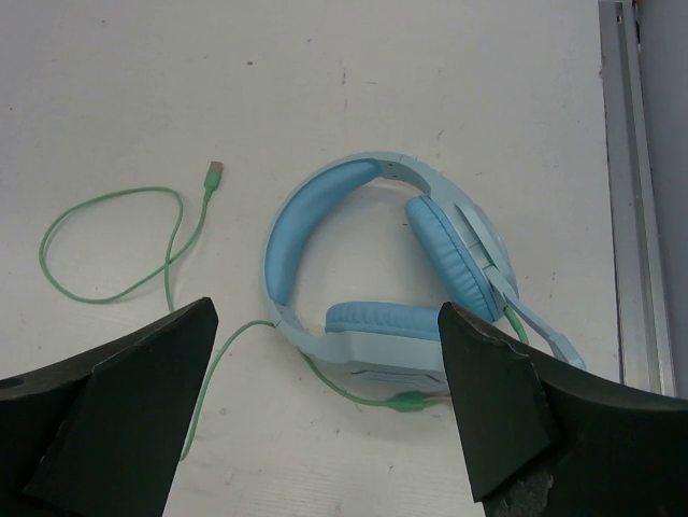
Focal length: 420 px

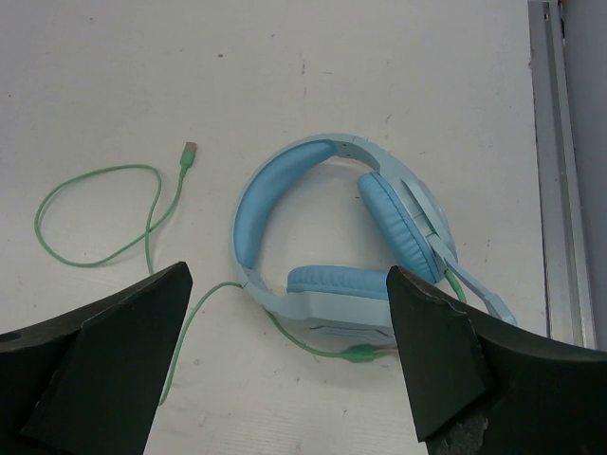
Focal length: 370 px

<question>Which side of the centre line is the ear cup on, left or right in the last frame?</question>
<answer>Right</answer>
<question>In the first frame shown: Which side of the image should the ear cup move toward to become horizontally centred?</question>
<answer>Left</answer>
